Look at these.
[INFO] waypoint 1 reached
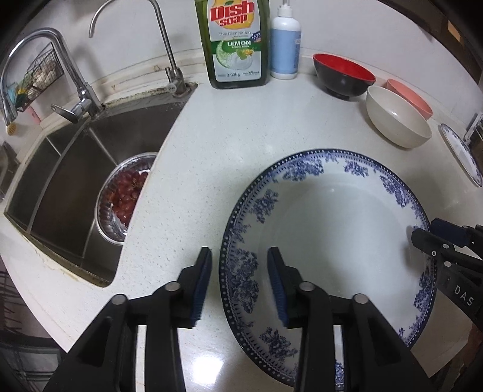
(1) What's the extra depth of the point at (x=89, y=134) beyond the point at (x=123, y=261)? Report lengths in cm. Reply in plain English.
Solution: Looks like 19.7cm.
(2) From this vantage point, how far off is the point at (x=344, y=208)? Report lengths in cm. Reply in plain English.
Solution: 14.4cm.
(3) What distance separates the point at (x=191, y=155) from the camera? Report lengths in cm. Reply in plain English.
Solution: Approximately 19.7cm.
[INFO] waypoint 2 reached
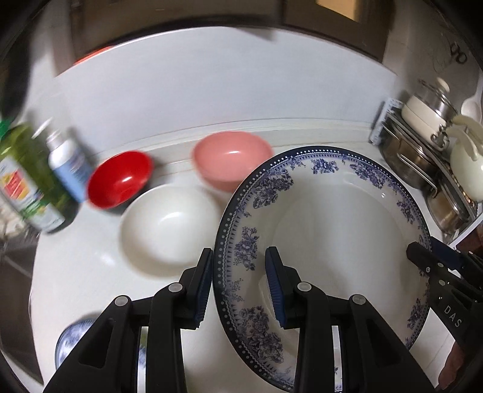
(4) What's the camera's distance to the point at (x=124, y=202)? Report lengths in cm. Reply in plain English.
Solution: 19.9cm from the camera.
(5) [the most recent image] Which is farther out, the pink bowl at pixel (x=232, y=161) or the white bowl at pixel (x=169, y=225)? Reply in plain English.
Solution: Looks like the pink bowl.
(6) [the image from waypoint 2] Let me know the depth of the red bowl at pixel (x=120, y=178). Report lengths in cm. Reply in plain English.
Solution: The camera is 26.0cm from the red bowl at pixel (x=120, y=178).
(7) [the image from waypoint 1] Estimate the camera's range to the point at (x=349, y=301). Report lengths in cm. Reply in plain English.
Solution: 6.9cm from the camera.
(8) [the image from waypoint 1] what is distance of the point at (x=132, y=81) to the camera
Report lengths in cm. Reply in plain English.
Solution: 32.9cm.
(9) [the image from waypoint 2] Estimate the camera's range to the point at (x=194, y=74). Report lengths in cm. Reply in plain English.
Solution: Somewhere near 22.1cm.
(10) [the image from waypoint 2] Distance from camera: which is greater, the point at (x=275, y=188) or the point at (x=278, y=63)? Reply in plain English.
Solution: Farther: the point at (x=278, y=63)
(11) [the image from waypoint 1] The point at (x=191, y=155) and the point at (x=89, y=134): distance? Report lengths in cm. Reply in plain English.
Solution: Close to 38.9cm.
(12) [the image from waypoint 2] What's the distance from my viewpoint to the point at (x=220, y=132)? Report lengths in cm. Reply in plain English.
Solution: Its depth is about 29.5cm.
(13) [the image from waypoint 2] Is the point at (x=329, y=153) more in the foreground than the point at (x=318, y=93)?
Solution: Yes
